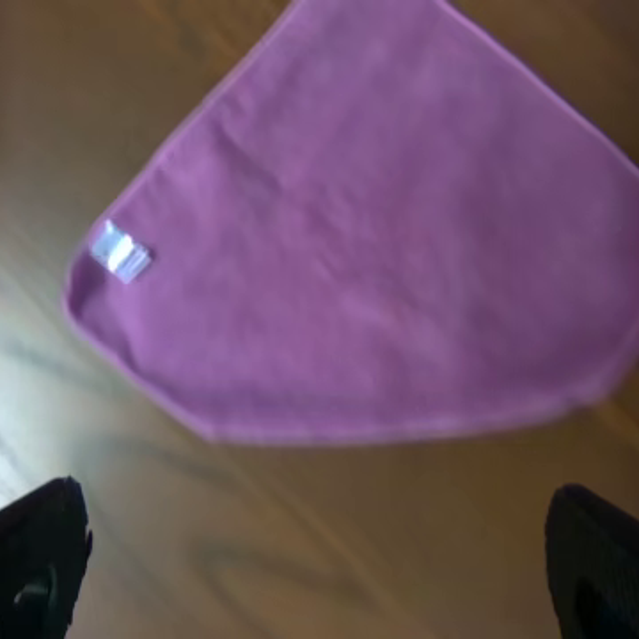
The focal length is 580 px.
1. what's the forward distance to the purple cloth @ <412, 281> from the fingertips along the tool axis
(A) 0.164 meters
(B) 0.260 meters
B
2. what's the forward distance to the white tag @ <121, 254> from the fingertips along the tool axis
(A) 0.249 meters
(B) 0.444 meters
A
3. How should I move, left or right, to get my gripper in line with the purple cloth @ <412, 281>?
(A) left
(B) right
B
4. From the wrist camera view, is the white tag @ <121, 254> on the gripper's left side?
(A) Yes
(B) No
A
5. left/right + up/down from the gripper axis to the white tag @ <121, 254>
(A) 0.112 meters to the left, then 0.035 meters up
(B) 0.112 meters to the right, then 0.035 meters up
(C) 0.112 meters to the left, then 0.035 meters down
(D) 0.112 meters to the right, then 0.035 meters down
C
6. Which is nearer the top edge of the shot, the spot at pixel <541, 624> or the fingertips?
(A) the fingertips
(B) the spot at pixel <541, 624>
A
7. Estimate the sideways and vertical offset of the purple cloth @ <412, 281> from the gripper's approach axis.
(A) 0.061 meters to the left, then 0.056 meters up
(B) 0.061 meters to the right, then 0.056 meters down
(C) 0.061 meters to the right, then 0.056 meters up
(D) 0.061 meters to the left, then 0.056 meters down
B
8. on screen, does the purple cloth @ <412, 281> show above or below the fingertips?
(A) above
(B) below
A
